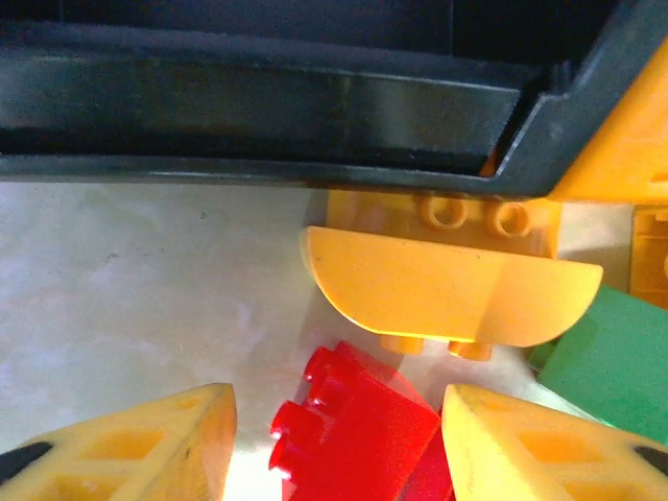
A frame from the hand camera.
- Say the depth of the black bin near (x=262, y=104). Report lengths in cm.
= 6.8
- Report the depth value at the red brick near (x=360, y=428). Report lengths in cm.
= 8.2
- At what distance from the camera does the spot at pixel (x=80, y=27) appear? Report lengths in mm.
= 60
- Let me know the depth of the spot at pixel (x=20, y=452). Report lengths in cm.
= 6.2
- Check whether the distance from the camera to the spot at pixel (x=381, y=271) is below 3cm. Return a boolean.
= false
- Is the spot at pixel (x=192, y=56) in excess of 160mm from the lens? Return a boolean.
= false
